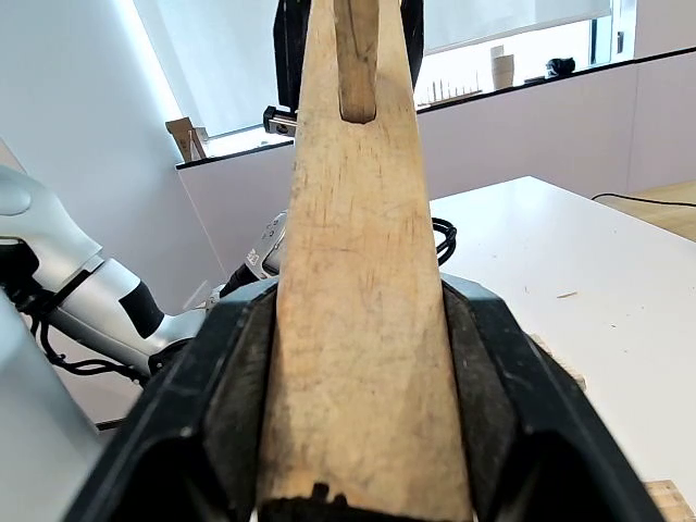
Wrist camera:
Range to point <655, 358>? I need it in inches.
About 13.5 inches.
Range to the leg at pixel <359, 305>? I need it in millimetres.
About 80 millimetres.
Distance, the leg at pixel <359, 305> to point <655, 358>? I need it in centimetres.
About 41.7 centimetres.
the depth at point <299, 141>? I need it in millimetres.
About 107 millimetres.
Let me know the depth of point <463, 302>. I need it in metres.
About 0.073 metres.
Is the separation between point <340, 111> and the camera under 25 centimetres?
Yes.
